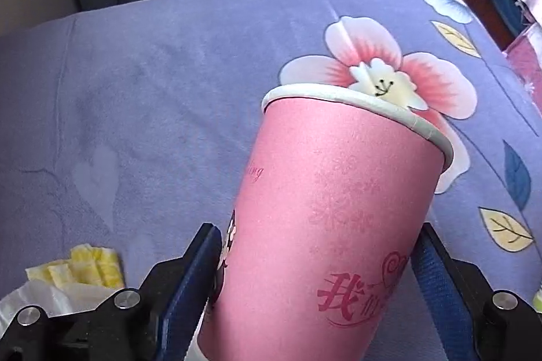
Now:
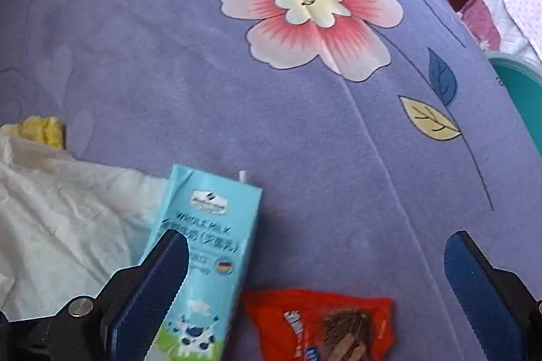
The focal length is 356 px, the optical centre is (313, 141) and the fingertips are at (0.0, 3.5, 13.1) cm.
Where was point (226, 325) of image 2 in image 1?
out of view
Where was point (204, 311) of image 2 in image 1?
out of view
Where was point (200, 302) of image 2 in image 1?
out of view
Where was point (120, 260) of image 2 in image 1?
out of view
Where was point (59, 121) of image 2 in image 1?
[114, 252]
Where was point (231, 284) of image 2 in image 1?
out of view
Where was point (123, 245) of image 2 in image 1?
out of view
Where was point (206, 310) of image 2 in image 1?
out of view
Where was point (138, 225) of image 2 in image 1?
out of view
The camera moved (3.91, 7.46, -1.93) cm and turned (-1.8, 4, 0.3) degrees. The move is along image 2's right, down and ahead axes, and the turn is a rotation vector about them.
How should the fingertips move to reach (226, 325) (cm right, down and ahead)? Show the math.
In image 1: out of view, so can't triangulate
Depth by eye ≈ 13.9 cm
Right of the camera ≈ -3.8 cm
Down from the camera ≈ 8.1 cm
Offset = (right, down, depth) − fingertips = (-3.8, 8.1, 13.9) − (0.0, 3.5, 13.1) = (-3.8, 4.6, 0.8) cm
If I closed now, would that point be between the fingertips? no
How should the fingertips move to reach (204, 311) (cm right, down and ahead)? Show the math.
In image 1: out of view, so can't triangulate
Depth by eye ≈ 14.0 cm
Right of the camera ≈ -4.8 cm
Down from the camera ≈ 7.6 cm
Offset = (right, down, depth) − fingertips = (-4.8, 7.6, 14.0) − (0.0, 3.5, 13.1) = (-4.8, 4.1, 0.9) cm
If I closed now, would that point be between the fingertips? no
